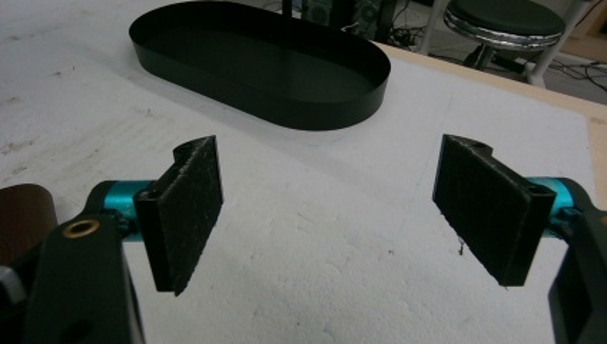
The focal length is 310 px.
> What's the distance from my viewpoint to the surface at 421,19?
The depth of the surface at 421,19 is 219 centimetres.
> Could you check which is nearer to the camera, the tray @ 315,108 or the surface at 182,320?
The nearer to the camera, of the tray @ 315,108 and the surface at 182,320, is the surface at 182,320.
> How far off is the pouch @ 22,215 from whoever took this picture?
From where the picture was taken, the pouch @ 22,215 is about 17 centimetres away.
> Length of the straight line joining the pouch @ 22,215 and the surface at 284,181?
Measured in 3D, the distance from the pouch @ 22,215 to the surface at 284,181 is 16 centimetres.
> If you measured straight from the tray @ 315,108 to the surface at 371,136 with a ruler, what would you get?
Going straight from the tray @ 315,108 to the surface at 371,136 covers 6 centimetres.
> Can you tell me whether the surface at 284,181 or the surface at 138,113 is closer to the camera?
Of the surface at 284,181 and the surface at 138,113, nearest the camera position is the surface at 284,181.
